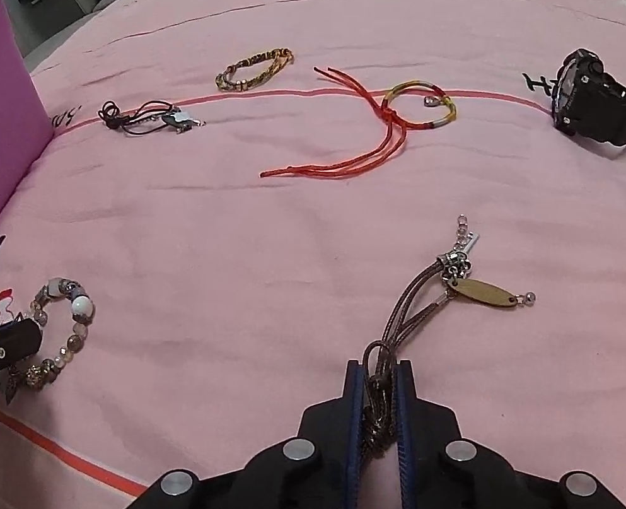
depth reading for point (x=485, y=461): 66 mm
nearest to cam (point (x=360, y=198)|point (x=299, y=440)): point (x=299, y=440)
point (x=74, y=222)/point (x=213, y=448) farther from lens: point (x=74, y=222)
measured distance point (x=299, y=440) to point (x=512, y=239): 119 mm
distance from point (x=74, y=222) to point (x=213, y=448): 178 mm
camera-to-point (x=512, y=239) distance: 145 mm
